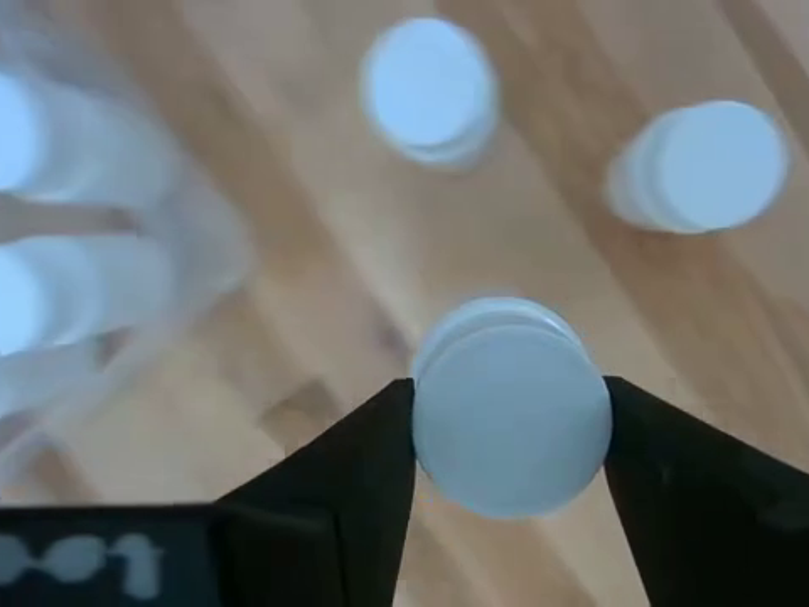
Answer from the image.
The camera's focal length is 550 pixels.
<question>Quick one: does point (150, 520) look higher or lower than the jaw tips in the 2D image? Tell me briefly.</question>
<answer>In the 2D image, point (150, 520) appears lower than the jaw tips.</answer>
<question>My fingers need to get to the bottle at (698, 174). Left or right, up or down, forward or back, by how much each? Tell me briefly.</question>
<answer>Looks like 55 millimetres to the right, 39 millimetres up and 59 millimetres forward.</answer>
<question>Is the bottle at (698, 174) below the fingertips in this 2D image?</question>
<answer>No.</answer>
